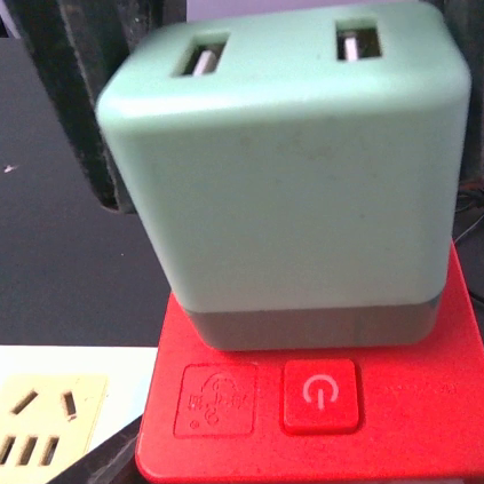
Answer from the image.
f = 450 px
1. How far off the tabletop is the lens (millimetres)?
roughly 164 millimetres
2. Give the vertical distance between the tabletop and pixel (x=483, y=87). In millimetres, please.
roughly 144 millimetres
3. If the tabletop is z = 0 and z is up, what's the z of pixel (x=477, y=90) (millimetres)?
roughly 143 millimetres
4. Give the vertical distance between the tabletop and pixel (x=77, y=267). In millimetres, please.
roughly 0 millimetres
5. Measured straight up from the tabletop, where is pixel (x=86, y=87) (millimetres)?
roughly 141 millimetres
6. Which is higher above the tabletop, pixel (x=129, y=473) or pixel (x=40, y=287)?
pixel (x=129, y=473)
